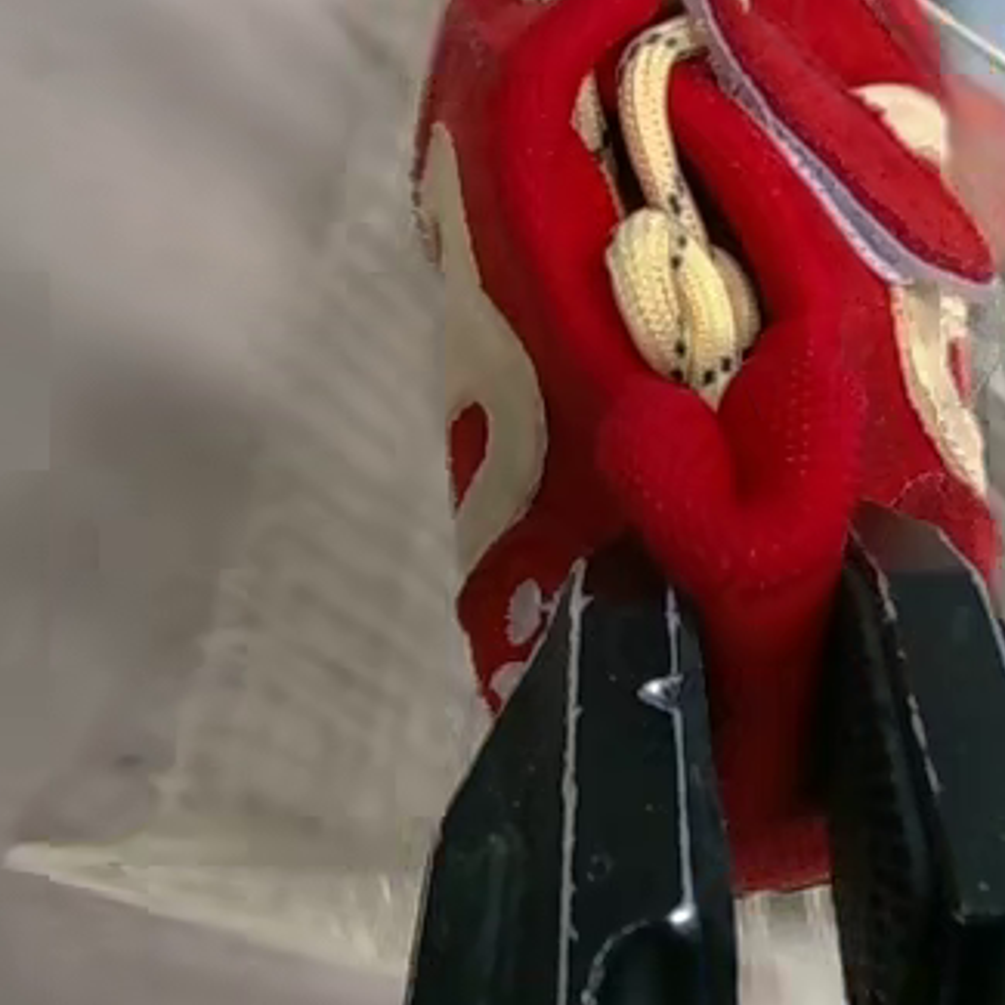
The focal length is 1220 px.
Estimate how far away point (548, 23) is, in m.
0.107
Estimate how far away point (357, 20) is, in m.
0.337
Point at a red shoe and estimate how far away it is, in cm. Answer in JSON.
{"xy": [709, 252], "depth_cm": 10.1}
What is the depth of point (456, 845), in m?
0.064
